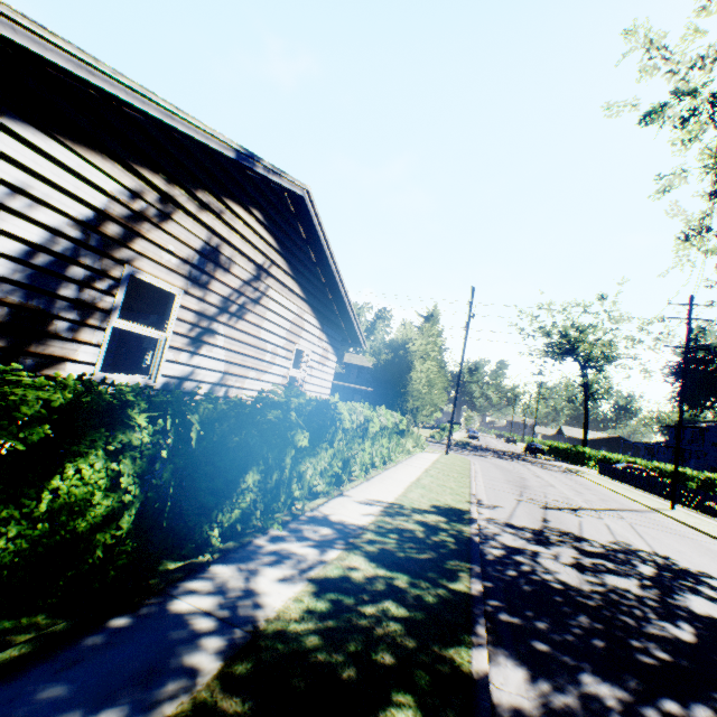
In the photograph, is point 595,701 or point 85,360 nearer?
point 595,701

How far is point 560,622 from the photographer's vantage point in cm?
491

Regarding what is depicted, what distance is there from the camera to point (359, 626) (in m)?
3.74

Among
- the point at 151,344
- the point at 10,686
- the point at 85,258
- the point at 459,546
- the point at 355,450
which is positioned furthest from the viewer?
the point at 151,344

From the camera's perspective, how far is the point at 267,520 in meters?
5.55

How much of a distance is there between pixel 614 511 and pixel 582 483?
1038 centimetres

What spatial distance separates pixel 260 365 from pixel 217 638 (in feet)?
18.4

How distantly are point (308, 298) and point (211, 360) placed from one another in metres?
3.87

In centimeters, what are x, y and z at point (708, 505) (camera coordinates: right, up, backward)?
(1917, -806, -1962)

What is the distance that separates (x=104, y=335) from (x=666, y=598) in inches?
403

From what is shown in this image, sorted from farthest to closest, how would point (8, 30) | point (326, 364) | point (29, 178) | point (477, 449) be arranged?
point (477, 449)
point (326, 364)
point (29, 178)
point (8, 30)

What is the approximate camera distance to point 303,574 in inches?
181

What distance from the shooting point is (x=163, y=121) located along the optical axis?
4.52 m

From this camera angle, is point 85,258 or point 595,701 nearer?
point 595,701

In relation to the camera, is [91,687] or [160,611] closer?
[91,687]

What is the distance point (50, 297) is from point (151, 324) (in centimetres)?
1210

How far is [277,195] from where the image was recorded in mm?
7824

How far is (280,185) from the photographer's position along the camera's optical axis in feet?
23.4

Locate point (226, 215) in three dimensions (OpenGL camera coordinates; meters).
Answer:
(-2.38, 2.59, -6.49)

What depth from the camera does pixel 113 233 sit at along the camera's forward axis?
15.2ft

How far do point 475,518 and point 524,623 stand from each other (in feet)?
14.8

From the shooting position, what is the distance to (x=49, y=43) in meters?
3.30

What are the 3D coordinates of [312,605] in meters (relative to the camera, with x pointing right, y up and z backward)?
(-0.51, -2.72, -3.95)
